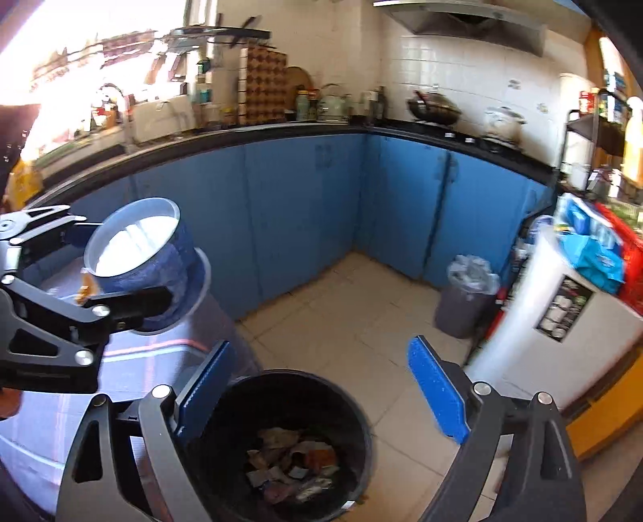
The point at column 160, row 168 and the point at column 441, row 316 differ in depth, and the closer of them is the point at column 160, row 168.
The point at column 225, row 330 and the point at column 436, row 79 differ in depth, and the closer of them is the point at column 225, row 330.
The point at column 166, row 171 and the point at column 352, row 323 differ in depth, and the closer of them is the point at column 166, row 171.
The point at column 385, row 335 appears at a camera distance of 1.04 m.
